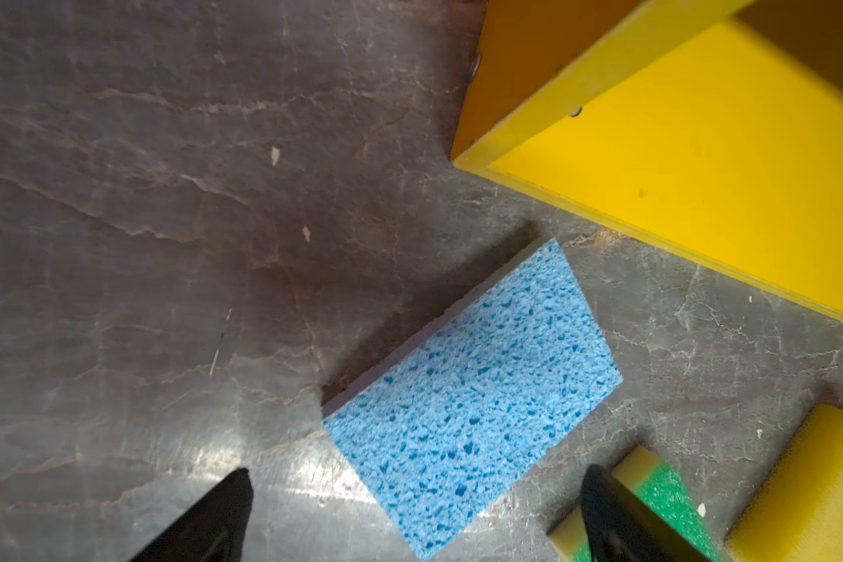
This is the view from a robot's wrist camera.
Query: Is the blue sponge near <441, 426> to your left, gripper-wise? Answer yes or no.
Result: no
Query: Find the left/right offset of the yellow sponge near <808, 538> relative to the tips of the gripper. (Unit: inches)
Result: 8.6 in right
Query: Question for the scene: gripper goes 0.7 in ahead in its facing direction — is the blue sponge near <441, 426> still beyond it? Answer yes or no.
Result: yes
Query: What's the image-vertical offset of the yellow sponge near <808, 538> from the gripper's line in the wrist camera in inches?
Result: 4.3 in down
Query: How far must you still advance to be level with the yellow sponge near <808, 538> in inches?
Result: 1.8 in
